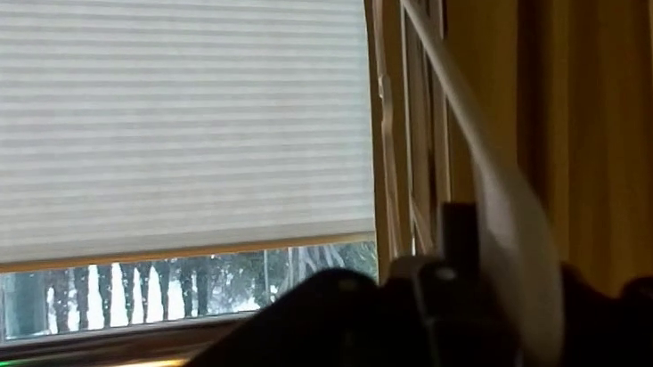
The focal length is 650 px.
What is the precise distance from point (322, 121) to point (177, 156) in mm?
271

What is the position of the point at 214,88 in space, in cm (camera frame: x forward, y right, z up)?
(115.4, -19.7, 16.8)

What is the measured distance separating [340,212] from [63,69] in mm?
538

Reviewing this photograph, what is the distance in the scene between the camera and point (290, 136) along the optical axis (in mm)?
1198

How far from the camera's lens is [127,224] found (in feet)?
3.624

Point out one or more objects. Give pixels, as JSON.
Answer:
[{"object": "hanger", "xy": [504, 195]}]

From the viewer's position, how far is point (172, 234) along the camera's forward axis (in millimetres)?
1129

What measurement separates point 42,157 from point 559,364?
3.543 ft

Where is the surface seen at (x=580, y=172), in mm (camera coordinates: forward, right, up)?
(1212, 475, 21)

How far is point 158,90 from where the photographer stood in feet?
3.685

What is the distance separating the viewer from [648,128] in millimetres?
1205

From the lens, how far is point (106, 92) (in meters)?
1.095

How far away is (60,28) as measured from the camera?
107.4 centimetres

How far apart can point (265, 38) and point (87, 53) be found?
0.303m

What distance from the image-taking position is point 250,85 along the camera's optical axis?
117.5 centimetres
